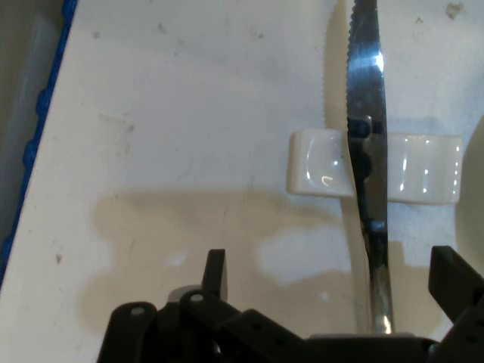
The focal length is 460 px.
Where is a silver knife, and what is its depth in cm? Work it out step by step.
Position in the image: (365, 86)
Opposite edges: (352, 167), (386, 166)
Apparent size = sqrt((386 - 352)^2 + (167 - 166)^2) = 34 px
True size ≈ 1.5 cm
Depth = focal length * true size / apparent size = 460 * 1.5 / 34 = 20.3 cm
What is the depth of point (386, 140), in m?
0.212
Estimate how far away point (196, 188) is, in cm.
23.4
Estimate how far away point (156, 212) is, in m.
0.236
